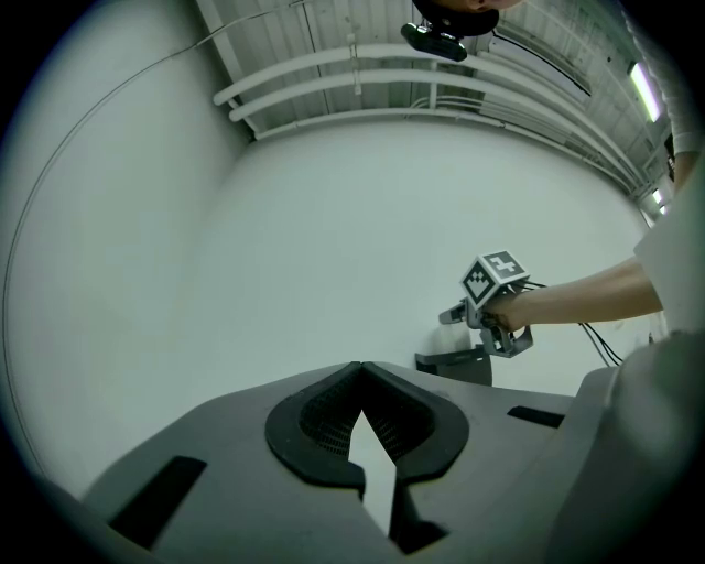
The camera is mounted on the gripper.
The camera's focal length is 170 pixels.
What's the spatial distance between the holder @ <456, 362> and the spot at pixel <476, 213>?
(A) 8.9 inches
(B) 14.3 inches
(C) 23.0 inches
(C)
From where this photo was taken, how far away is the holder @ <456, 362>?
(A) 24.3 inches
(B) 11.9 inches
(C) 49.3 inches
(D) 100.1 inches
(B)
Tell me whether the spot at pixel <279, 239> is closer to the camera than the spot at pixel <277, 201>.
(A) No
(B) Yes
(B)
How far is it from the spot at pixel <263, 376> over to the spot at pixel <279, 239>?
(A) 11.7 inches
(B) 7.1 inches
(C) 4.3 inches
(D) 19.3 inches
(D)
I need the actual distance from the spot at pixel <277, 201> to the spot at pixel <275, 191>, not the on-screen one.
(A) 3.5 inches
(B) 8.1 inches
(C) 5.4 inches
(A)
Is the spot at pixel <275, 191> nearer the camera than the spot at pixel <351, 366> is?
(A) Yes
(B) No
(B)
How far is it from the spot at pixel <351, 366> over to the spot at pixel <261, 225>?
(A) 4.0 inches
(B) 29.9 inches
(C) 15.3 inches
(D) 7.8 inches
(B)
